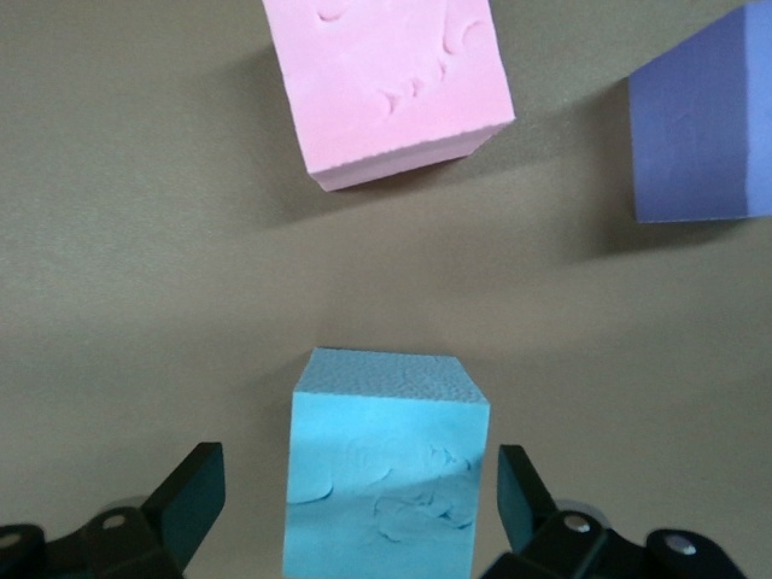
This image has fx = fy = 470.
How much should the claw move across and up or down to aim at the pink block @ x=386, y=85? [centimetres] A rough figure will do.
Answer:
1 cm right / 12 cm up
